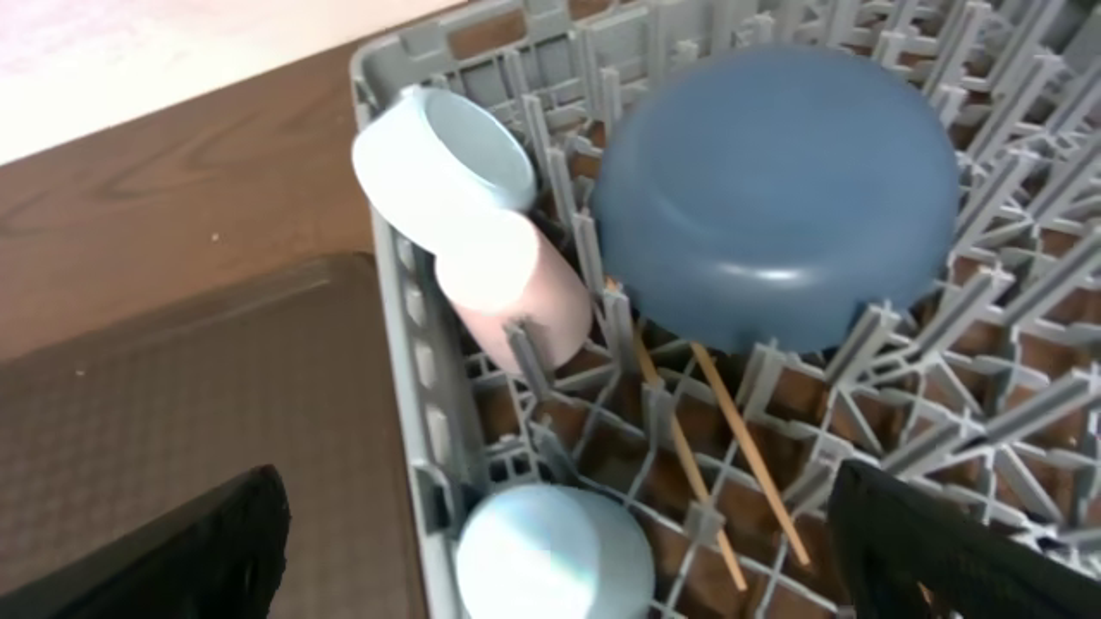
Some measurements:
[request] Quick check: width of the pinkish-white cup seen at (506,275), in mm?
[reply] 63mm.
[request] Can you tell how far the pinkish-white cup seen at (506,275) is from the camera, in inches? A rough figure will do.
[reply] 11in.
